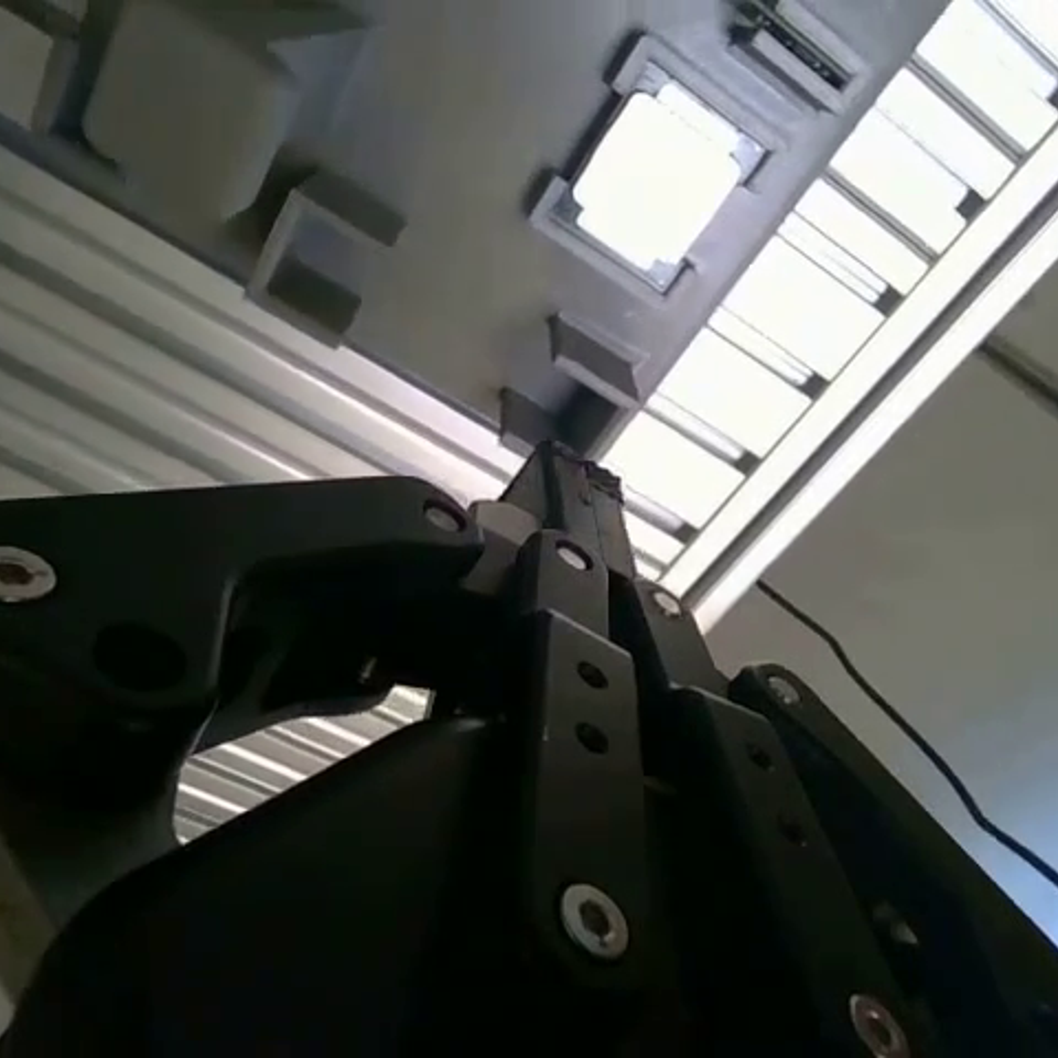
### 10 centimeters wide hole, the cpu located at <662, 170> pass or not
yes

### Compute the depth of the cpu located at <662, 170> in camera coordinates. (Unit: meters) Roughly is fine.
roughly 0.27 meters

